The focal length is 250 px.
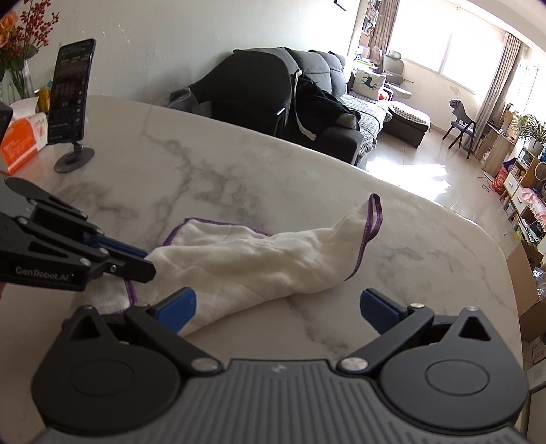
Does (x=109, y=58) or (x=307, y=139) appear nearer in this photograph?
(x=109, y=58)

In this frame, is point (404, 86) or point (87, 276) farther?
point (404, 86)

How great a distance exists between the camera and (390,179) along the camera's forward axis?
2.011 m

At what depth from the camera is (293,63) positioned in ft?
4.781

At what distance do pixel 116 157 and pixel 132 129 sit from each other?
0.373 ft

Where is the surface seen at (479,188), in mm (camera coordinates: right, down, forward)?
(2467, -503, 2435)

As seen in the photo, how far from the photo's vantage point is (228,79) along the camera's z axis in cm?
102.9

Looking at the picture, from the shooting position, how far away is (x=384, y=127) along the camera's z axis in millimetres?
2785

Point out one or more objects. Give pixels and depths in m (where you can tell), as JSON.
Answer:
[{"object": "stand", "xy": [74, 160], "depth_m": 0.295}, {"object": "dark sofa", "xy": [273, 89], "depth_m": 0.982}, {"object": "towel", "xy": [259, 263], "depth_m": 0.186}, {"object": "orange tissue box", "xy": [20, 140]}]

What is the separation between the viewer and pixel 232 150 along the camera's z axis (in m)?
0.373

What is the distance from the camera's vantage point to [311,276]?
18.8 centimetres

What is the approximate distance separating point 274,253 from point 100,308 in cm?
14.6

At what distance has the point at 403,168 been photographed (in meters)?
2.241

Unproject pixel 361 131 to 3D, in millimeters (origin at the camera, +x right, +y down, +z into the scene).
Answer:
(554, -674, 1615)

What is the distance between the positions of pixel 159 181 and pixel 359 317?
0.275 meters

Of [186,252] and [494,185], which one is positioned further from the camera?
[494,185]

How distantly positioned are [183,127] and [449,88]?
15.539 feet

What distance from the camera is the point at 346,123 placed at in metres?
1.140
